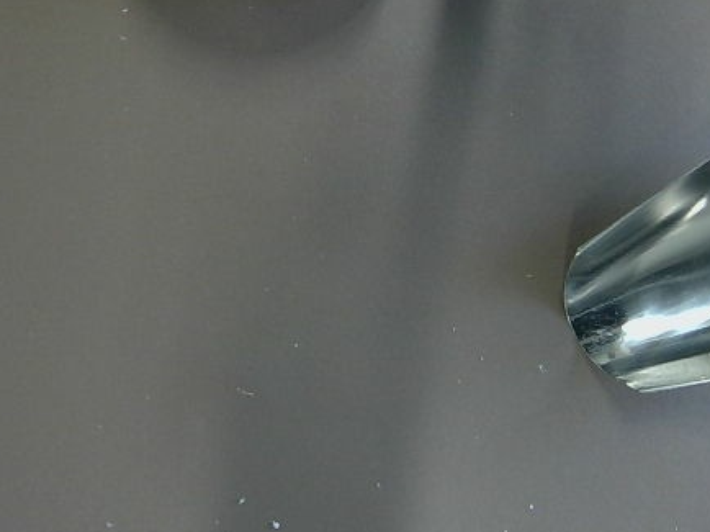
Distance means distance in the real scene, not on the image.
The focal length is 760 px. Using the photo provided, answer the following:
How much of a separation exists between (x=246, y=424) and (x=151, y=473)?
51 mm

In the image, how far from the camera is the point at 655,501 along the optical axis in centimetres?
33.6

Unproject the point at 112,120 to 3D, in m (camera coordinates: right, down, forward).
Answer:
(-0.120, -0.072, 0.380)

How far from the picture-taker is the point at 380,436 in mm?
352

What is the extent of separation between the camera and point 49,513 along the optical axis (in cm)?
36.8

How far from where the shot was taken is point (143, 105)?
1.244ft

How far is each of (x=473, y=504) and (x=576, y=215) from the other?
0.142 m

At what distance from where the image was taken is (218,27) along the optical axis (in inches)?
14.88

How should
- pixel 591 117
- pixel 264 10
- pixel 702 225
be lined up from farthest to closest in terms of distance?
1. pixel 264 10
2. pixel 591 117
3. pixel 702 225

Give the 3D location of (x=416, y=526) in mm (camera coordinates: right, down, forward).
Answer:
(28, 119, 347)

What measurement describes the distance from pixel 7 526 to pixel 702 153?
14.66 inches

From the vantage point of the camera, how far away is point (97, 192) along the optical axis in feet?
1.241

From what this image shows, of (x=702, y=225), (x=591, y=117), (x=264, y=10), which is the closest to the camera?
(x=702, y=225)

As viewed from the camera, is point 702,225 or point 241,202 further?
point 241,202

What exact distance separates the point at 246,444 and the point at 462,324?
116mm

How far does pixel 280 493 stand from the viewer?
35.6 centimetres

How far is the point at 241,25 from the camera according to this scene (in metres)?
0.377

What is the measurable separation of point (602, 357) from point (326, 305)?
13.0 cm

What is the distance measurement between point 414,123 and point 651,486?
20.0cm

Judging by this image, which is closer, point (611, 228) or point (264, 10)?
point (611, 228)

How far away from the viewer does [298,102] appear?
370 millimetres

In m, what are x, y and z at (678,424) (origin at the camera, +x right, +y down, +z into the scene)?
(0.146, 0.072, 0.337)
